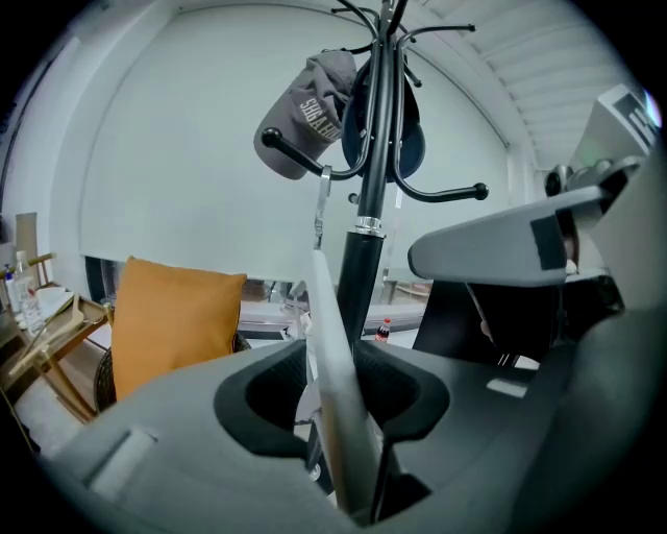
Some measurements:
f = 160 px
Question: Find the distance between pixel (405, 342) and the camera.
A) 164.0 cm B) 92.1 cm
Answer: B

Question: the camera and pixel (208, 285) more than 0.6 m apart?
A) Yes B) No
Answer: B

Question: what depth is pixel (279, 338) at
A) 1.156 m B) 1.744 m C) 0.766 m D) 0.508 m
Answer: C

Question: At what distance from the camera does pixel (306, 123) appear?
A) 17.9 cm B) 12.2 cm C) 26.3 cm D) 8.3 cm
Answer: A

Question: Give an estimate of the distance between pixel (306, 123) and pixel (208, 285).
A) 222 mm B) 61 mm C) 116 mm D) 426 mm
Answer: D

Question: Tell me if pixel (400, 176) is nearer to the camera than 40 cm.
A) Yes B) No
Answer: A

